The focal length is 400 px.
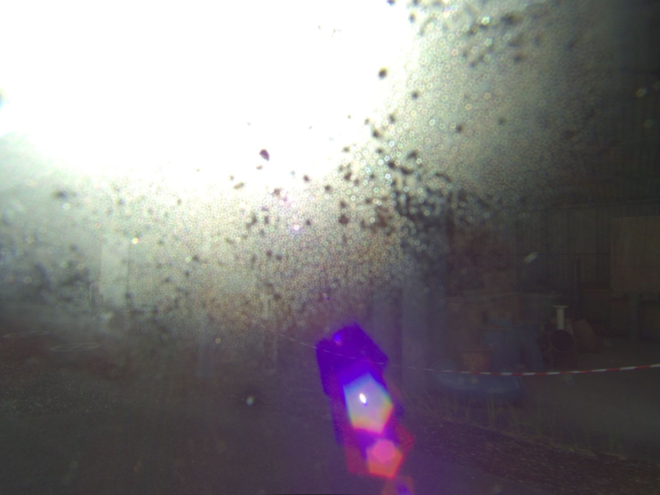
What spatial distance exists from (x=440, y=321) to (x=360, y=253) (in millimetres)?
8527

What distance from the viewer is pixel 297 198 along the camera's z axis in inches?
721

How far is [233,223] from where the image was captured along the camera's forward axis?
9294 millimetres

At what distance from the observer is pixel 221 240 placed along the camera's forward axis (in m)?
9.49

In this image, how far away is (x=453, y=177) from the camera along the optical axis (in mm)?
14261

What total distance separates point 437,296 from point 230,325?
12.1 feet

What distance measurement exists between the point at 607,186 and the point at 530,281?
4.52 meters

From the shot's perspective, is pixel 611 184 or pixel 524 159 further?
pixel 611 184

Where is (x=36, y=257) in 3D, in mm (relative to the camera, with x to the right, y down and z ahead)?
(-11786, 365, 15707)

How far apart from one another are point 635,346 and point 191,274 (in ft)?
29.5

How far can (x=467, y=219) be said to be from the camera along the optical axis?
18.6 meters

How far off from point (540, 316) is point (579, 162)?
20.8 ft

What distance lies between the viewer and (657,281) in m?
9.52

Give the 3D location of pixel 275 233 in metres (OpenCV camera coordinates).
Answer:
(-1.42, -0.34, 10.40)

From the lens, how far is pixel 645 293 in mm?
9642

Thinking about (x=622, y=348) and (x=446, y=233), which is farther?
(x=622, y=348)

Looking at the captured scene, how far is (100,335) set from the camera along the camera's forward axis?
8571 mm

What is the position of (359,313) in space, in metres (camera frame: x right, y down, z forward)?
(0.55, 1.21, 7.72)

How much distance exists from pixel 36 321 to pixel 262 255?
6.47 meters

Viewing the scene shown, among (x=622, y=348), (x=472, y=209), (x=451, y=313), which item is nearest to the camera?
(x=451, y=313)

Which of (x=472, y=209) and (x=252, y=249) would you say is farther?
(x=472, y=209)

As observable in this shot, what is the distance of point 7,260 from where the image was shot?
51.3 ft

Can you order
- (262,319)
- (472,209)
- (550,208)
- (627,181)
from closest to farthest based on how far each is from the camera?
(262,319) < (627,181) < (550,208) < (472,209)
